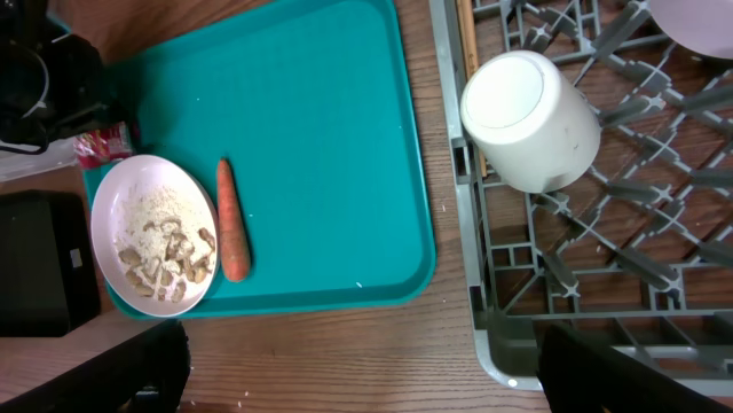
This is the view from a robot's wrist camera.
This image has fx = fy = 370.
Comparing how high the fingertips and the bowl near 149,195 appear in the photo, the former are lower.
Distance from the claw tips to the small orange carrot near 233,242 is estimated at 13 inches.
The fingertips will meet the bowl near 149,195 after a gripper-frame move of 10 inches left, 4 inches down and 13 inches forward.
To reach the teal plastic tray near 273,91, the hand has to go left.
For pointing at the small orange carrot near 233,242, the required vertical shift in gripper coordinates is down.
